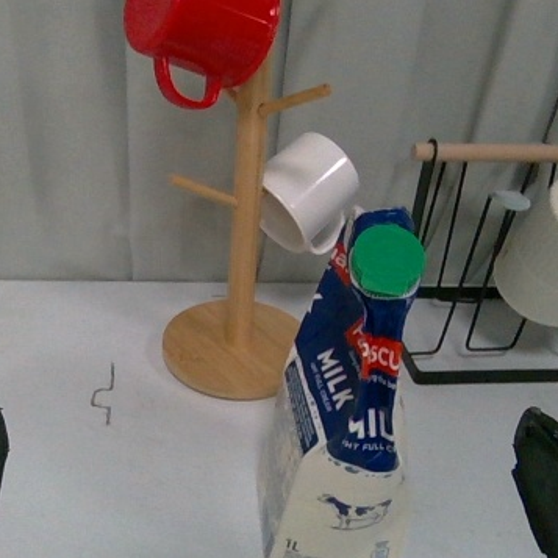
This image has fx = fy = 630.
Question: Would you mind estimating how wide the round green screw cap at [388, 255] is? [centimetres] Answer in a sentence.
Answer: The width of the round green screw cap at [388, 255] is 3.0 centimetres.

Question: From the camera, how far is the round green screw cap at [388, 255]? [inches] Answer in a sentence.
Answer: From the lens, the round green screw cap at [388, 255] is about 10.5 inches away.

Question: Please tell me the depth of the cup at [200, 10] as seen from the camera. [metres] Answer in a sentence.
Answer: The camera sees the cup at [200, 10] at a depth of 0.346 metres.

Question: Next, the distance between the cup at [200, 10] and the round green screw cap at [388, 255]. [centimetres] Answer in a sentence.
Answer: Measured in 3D, the distance from the cup at [200, 10] to the round green screw cap at [388, 255] is 17.9 centimetres.

